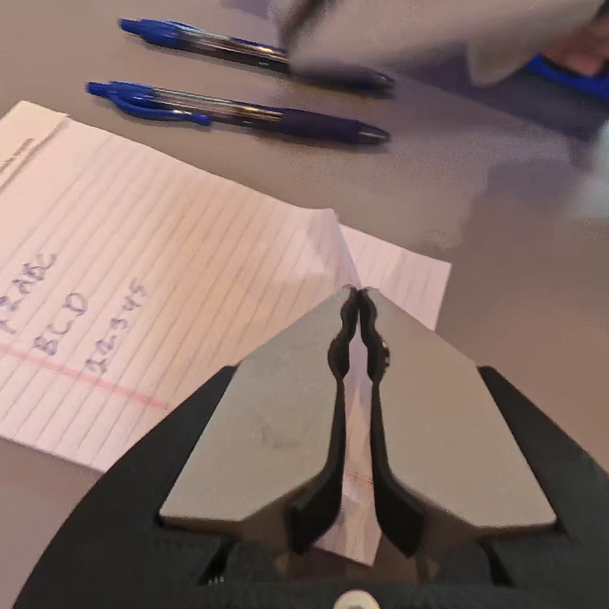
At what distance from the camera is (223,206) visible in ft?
0.645

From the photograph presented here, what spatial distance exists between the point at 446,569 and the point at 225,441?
43 mm

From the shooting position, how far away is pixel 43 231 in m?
0.186

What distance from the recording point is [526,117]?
0.240 meters

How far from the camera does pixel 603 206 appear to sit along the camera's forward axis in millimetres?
213

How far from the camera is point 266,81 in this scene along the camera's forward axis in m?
0.235

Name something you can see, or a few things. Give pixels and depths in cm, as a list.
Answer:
- notepad [122,277]: 17.8 cm
- grey table [563,342]: 17.5 cm

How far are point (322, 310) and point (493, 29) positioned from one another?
7.4 centimetres

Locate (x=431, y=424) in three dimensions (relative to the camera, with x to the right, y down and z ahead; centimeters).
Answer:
(2.5, 2.4, 7.7)

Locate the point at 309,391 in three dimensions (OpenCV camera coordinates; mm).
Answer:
(2, 19, 88)

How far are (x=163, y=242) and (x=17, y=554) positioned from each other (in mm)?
117

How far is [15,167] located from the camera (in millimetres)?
199

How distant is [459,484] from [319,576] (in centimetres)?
9.2

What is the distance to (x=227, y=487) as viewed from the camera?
0.070 metres

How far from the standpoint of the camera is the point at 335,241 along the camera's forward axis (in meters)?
0.192
